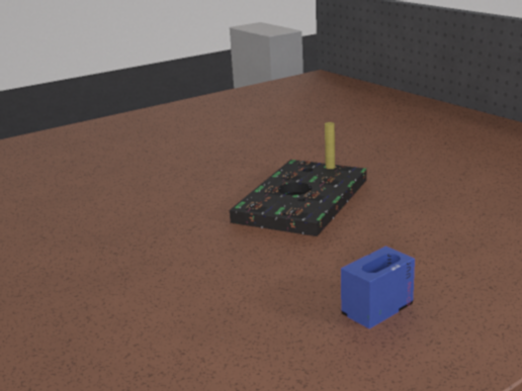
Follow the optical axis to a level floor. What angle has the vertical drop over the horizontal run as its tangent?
23°

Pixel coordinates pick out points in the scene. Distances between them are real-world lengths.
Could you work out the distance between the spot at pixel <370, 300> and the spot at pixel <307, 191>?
13 in

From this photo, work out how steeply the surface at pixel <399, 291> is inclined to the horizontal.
90°

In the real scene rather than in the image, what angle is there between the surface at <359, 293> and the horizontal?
90°

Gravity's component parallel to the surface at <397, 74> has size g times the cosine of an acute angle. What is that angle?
0°

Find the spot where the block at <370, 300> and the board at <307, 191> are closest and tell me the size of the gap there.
6 in

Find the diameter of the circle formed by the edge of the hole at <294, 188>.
2 in

